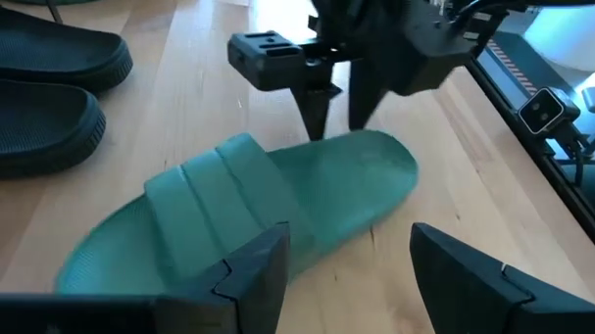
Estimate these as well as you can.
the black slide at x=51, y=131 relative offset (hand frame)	19.4 cm to the left; 1.3 cm up; 11.8 cm forward
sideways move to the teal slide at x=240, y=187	5.9 cm to the left
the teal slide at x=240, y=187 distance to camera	20.2 cm
